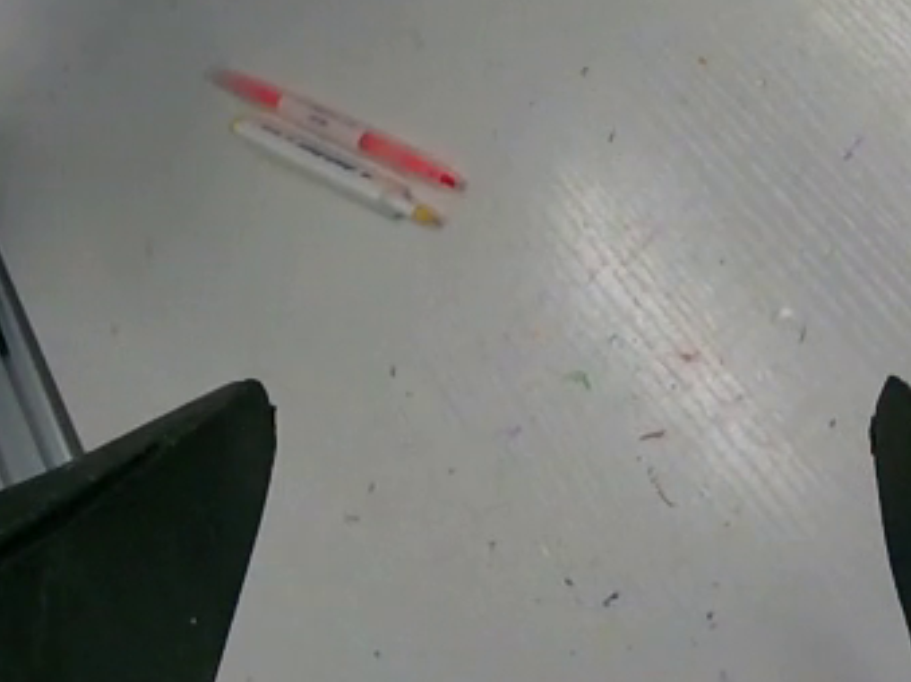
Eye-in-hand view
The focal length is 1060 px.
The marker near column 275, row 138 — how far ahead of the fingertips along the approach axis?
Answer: ~22.7 cm
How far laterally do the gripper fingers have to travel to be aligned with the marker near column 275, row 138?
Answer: Left: 12.6 cm
